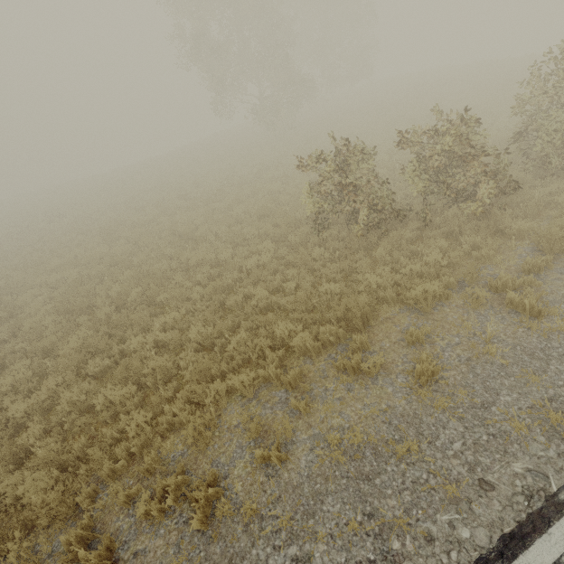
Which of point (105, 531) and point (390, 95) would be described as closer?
point (105, 531)

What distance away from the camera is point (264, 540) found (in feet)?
11.9

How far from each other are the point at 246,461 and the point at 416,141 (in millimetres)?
8432

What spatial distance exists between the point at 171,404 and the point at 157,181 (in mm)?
22179

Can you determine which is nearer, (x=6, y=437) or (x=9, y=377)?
(x=6, y=437)

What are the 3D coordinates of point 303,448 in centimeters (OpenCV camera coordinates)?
(33, 255, 440)

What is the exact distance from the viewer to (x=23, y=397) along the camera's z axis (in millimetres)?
7096

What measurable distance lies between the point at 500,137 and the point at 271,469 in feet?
48.6

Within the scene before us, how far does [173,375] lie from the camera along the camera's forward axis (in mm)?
6500

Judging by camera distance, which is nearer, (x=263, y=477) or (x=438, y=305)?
(x=263, y=477)

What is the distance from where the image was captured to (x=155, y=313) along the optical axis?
8.70 metres

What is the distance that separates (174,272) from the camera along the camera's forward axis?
10.4 m

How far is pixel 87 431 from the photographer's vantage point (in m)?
5.73

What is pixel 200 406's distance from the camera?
570 centimetres

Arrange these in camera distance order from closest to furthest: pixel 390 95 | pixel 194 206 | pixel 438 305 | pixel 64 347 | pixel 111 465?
pixel 111 465 → pixel 438 305 → pixel 64 347 → pixel 194 206 → pixel 390 95

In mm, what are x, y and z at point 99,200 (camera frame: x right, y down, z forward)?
(-14825, -6657, 23659)

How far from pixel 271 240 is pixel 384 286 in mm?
4917

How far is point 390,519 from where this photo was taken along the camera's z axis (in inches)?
137

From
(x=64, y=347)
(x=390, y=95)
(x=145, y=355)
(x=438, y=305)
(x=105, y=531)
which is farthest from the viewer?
(x=390, y=95)

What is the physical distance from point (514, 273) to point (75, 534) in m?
8.92

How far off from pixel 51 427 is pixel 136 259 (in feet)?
21.5

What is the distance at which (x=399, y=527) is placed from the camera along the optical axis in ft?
11.1
